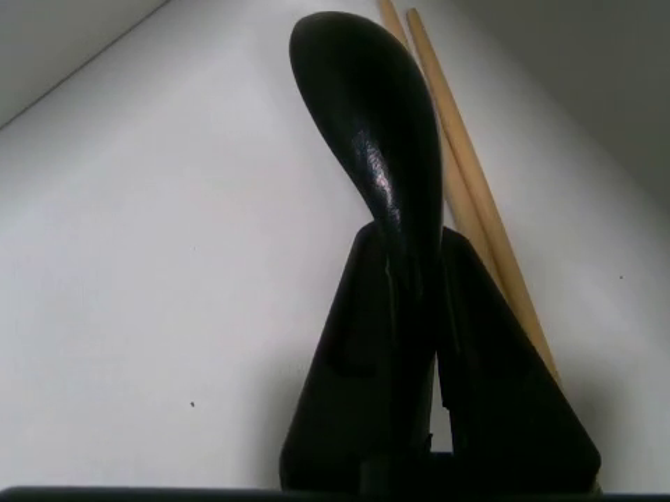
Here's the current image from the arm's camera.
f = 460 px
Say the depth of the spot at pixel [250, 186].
16.8cm
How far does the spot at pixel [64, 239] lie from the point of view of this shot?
16.6cm
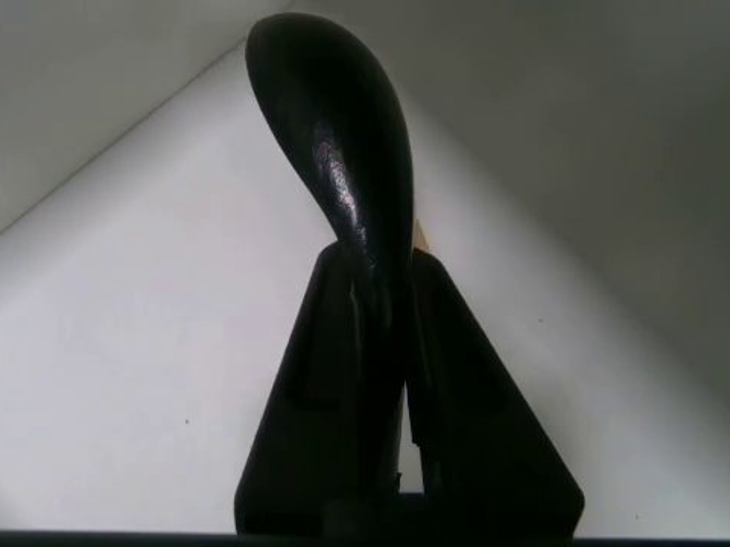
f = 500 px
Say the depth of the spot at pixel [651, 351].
20.8cm
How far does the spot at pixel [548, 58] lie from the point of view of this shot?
23.4cm
